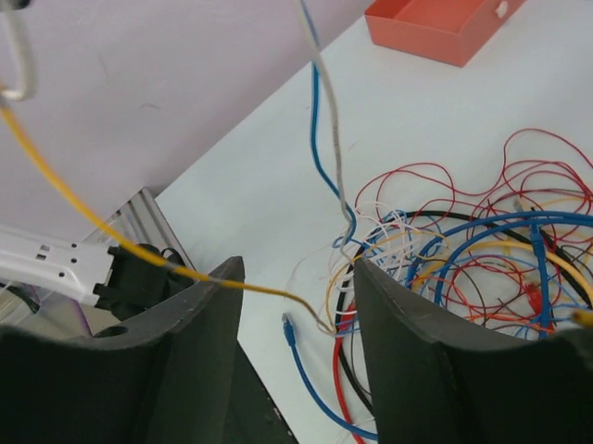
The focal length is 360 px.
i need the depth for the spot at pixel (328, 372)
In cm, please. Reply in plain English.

Looking through the camera, the spot at pixel (328, 372) is about 40.8 cm away.

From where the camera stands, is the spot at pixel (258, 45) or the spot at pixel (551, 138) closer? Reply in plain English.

In this photo, of the spot at pixel (258, 45) and the spot at pixel (551, 138), the one closer to the camera is the spot at pixel (551, 138).

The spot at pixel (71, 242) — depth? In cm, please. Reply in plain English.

The distance from the camera to the spot at pixel (71, 242) is 39.7 cm.

